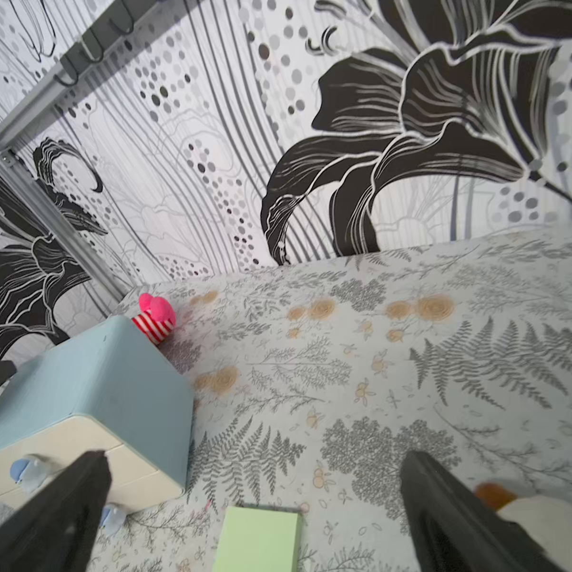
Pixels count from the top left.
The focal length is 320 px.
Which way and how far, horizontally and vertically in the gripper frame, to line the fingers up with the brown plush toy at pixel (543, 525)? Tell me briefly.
The gripper should go 174mm right and 119mm down.
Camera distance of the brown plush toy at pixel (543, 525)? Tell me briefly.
I'd say 193mm.
